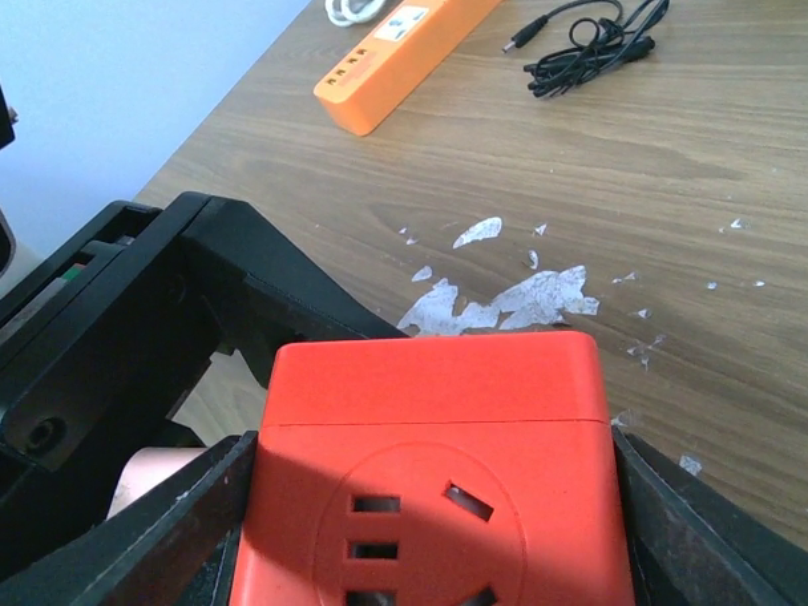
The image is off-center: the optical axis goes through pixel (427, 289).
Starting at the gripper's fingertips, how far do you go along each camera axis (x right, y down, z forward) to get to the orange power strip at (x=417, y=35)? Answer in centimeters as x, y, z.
-0.7, -20.6, 25.7

